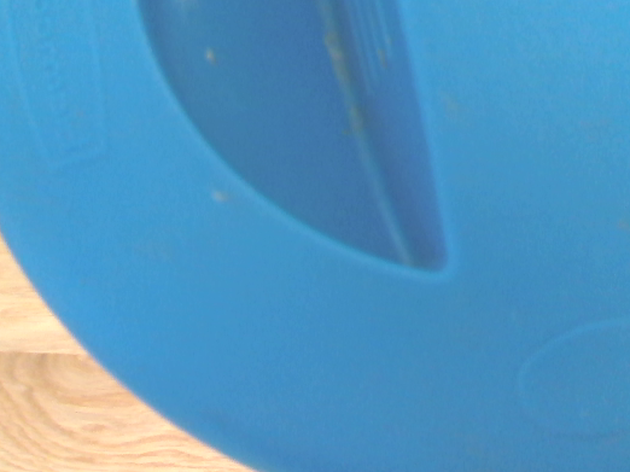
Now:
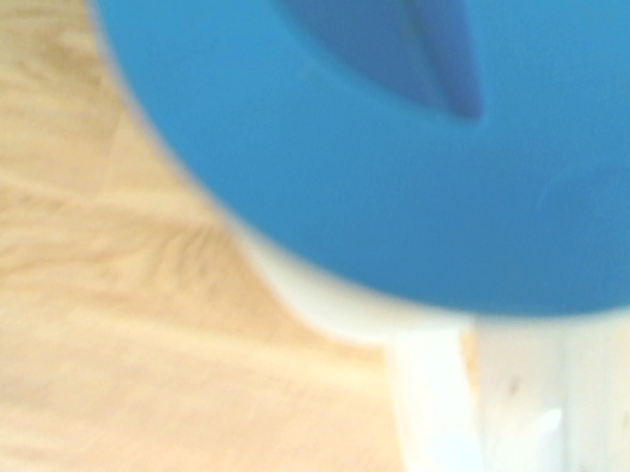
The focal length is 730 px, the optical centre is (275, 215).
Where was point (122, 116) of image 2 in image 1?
out of view
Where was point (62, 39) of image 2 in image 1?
out of view
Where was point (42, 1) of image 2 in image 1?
out of view
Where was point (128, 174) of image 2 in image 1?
out of view
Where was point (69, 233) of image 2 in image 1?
out of view
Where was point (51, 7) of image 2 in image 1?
out of view
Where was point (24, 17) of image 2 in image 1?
out of view
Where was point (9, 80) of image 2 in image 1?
out of view
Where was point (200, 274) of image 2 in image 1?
out of view
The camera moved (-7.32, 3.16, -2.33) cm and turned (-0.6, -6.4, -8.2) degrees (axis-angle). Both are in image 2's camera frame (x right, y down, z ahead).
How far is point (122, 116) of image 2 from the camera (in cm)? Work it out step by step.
Match in image 1: out of view, so can't triangulate
Depth by eye ≈ 36.2 cm
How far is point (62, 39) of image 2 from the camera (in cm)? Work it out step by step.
Match in image 1: out of view, so can't triangulate
Depth by eye ≈ 37.0 cm
